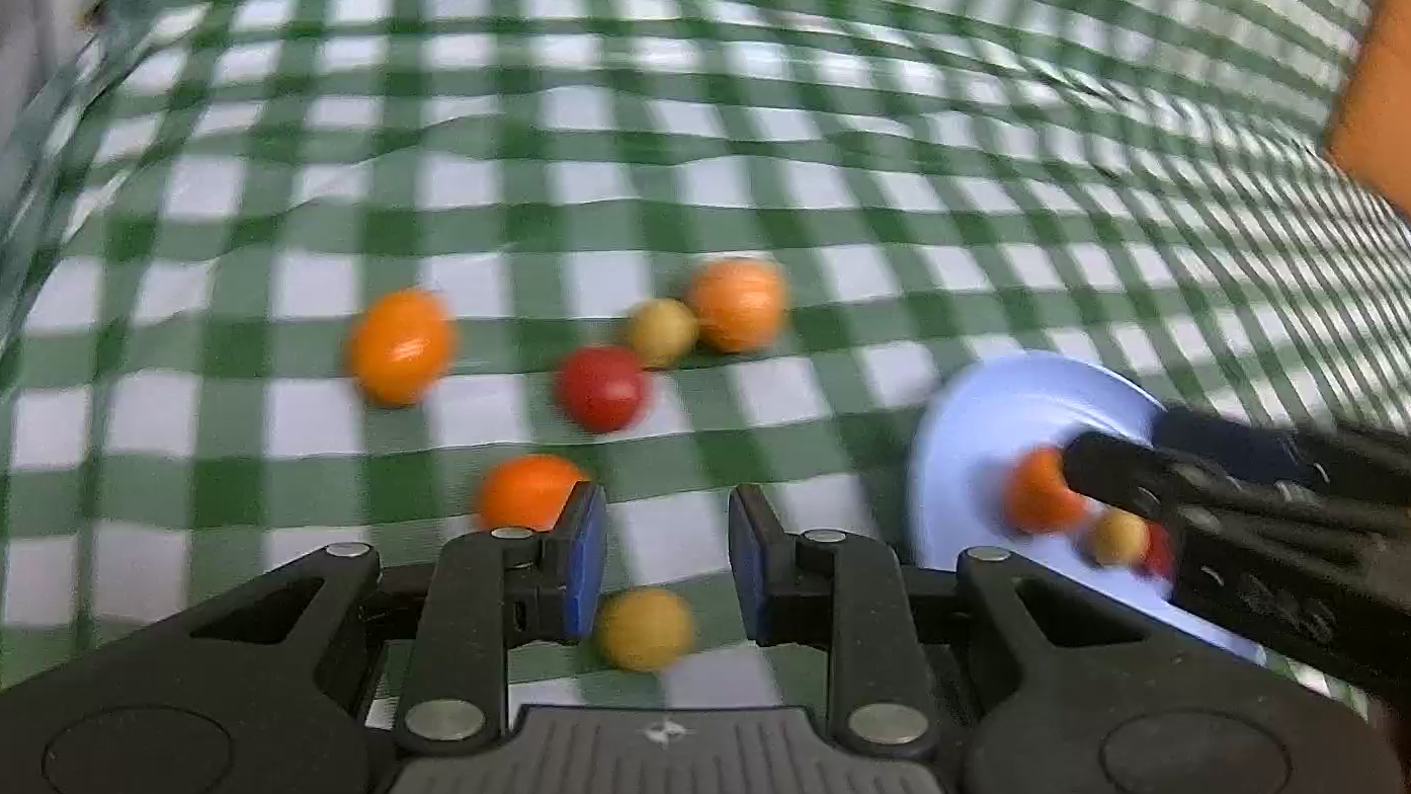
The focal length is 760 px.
Operator: Ignore everything else; how wide is the tomato near column 598, row 380? Answer in mm.
Robot: 32
Operator: Which has the larger distance to the camera, the pale blue plate near column 1014, row 403 or the tomato near column 598, row 380?
Robot: pale blue plate
Operator: Give me the depth of the yellowish fruit near column 643, row 627. Answer in mm.
Robot: 214
